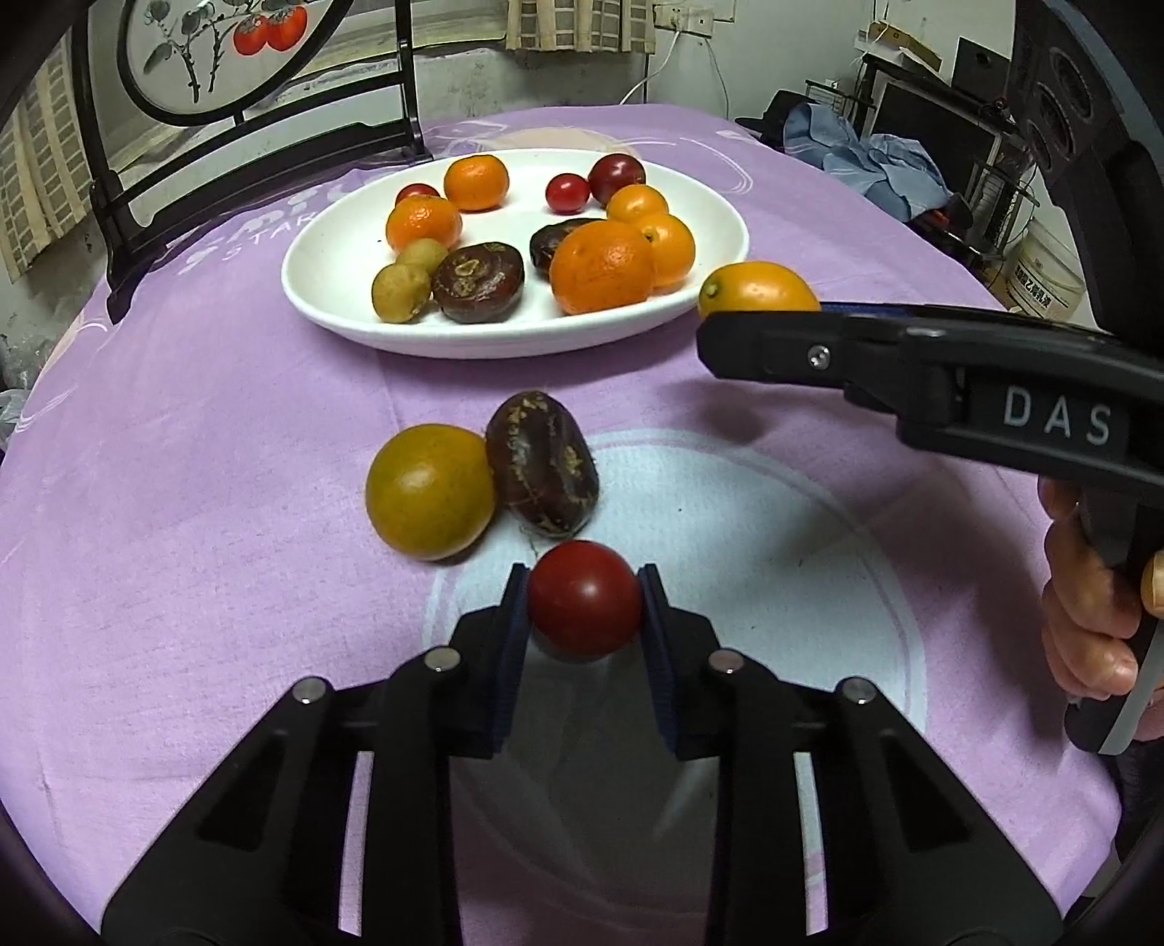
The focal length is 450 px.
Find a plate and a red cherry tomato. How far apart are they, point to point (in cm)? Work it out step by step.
Plate: at (321, 277), depth ≈ 19.8 cm
Red cherry tomato: at (583, 597), depth ≈ 10.3 cm
Offset in the image plane ≈ 19.4 cm
Depth offset = 19.8 − 10.3 = 9.5 cm
Straight-line distance = √(offset in the image plane² + depth offset²) = √(19.4² + 9.5²) = 21.6 cm
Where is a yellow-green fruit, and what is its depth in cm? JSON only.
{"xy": [429, 491], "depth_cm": 11.2}
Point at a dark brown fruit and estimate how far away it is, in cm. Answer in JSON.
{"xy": [542, 463], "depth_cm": 11.7}
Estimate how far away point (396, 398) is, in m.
0.17
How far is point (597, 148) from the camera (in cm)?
35.0
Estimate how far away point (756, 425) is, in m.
0.17
